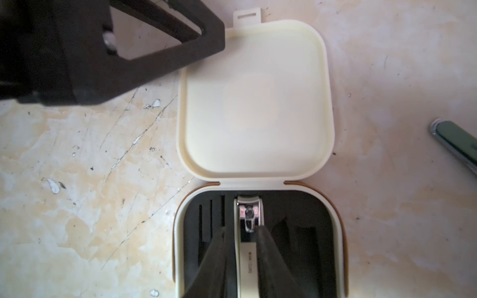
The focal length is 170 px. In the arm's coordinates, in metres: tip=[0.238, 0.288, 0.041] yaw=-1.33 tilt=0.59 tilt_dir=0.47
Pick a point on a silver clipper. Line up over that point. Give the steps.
Silver clipper: pixel (249, 212)
Going straight down, the gripper lands at: (244, 229)
Offset right in the picture: about 0.004 m
Offset up in the picture: about 0.010 m
Picture right, in the arm's axes = (cos(yaw), sin(yaw)) = (cos(-1.33), sin(-1.33)) = (0.238, -0.971)
Picture up, in the arm's axes = (-sin(yaw), cos(yaw)) = (0.971, 0.238)
Move = offset right * picture right + offset up * picture up = 0.004 * (0.238, -0.971) + 0.010 * (0.971, 0.238) = (0.011, -0.002) m
New position = tip + move = (0.238, 0.288) + (0.011, -0.002) = (0.249, 0.286) m
Length of the move = sqrt(0.011^2 + (-0.002)^2) = 0.011 m
Lined up before the move (within 0.02 m)? 0.011 < 0.02, so yes
